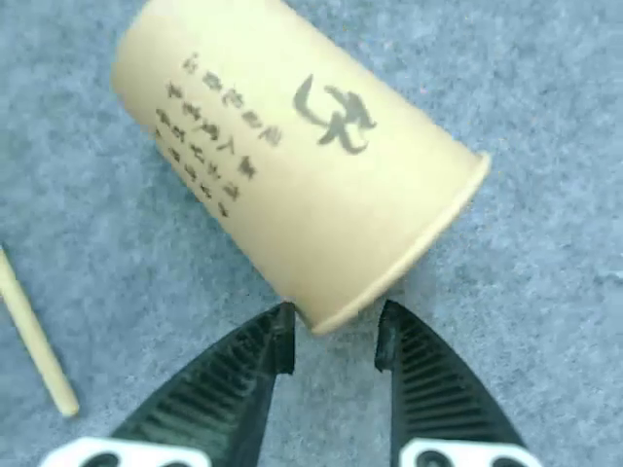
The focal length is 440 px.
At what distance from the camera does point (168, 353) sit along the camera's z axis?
156 mm

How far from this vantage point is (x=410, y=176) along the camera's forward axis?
0.346ft

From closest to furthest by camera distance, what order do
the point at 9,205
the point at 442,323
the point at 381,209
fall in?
the point at 381,209 → the point at 9,205 → the point at 442,323

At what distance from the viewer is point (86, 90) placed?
15.2cm

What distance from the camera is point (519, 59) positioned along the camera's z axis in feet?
0.604

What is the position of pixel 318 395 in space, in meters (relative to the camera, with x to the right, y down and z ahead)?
(-0.002, 0.061, 0.167)

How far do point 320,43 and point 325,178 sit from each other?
0.133 feet

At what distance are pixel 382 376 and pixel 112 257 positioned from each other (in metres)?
0.109

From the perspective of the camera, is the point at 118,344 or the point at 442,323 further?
the point at 442,323

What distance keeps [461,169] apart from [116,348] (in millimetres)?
128

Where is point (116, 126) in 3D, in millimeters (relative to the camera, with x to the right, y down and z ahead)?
(-72, -37, 153)

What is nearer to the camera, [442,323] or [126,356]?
[126,356]

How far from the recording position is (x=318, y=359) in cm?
16.7

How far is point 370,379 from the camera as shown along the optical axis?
0.171 m

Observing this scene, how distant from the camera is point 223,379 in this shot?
0.311ft

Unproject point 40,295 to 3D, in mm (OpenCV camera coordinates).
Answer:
(-95, 21, 149)

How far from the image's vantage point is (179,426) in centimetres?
8.2

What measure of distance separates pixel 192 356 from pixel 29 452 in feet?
0.201

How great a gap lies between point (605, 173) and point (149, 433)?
0.661 ft

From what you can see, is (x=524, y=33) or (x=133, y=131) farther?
(x=524, y=33)

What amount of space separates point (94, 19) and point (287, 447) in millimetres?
168

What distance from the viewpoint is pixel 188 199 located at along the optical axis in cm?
15.8

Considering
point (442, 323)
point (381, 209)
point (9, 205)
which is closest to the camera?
point (381, 209)
